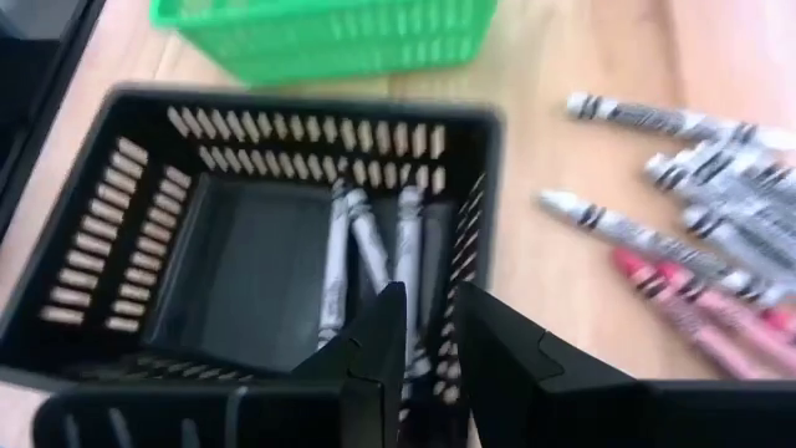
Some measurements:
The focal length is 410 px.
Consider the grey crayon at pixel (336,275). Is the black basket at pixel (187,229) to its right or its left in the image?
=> left
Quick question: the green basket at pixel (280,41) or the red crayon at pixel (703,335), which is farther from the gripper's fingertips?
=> the green basket
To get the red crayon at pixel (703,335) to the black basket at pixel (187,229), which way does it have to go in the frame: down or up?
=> up
